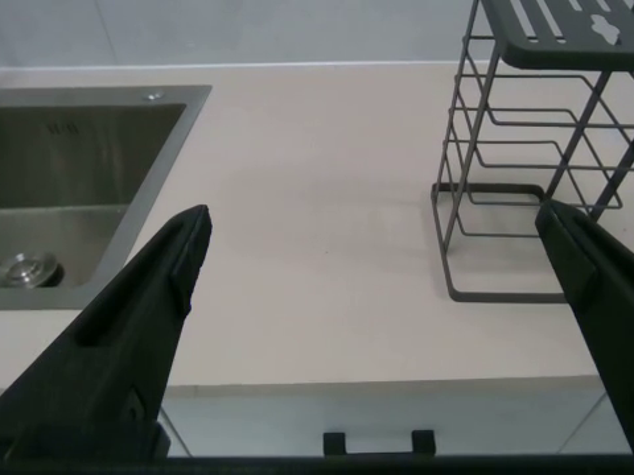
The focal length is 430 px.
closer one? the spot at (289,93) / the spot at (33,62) Closer: the spot at (289,93)
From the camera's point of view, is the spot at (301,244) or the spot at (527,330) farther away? The spot at (301,244) is further.
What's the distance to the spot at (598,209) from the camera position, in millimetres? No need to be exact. Maybe 327 mm.
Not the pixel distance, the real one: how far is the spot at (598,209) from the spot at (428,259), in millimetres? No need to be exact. Somewhere around 141 mm.
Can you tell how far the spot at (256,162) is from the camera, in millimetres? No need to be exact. Somewhere near 490 mm.
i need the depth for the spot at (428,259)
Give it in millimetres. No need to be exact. Its depth is about 365 mm.
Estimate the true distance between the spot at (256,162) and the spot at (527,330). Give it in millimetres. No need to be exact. Close to 327 mm.
